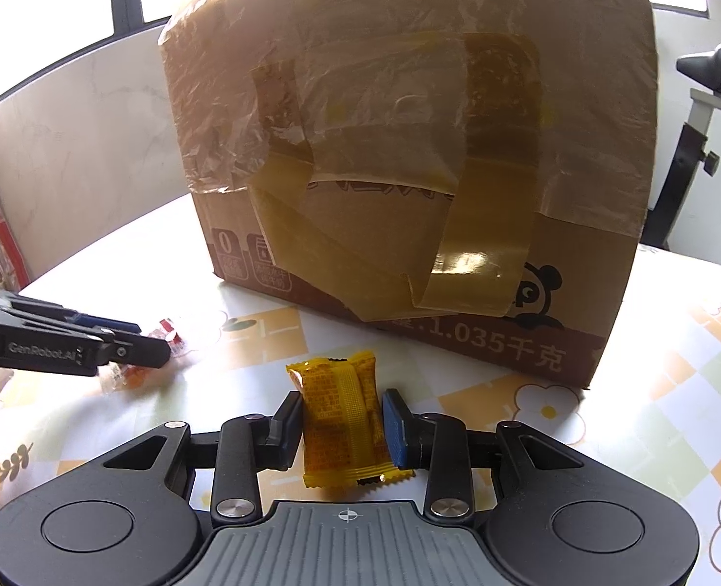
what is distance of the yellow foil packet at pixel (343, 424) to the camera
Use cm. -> 12.5
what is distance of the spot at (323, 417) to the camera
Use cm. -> 12.6
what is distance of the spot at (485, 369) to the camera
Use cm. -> 19.0
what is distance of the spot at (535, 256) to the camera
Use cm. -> 14.7
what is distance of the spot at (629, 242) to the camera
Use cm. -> 12.1
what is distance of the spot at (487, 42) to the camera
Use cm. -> 11.0
